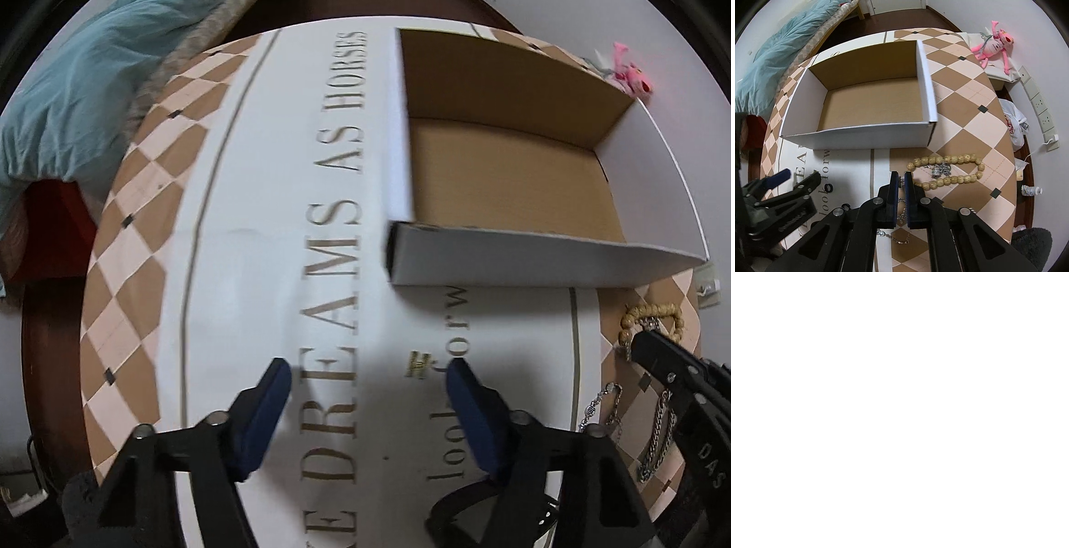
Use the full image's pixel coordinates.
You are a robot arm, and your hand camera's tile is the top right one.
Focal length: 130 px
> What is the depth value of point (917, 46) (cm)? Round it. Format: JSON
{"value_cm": 12}
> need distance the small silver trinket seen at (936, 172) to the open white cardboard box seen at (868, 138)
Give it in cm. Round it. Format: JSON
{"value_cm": 8}
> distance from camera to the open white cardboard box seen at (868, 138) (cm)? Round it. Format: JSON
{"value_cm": 12}
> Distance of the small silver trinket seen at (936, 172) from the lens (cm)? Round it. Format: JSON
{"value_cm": 14}
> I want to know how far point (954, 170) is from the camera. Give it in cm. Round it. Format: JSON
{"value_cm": 14}
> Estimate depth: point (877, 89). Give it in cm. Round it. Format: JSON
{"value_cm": 19}
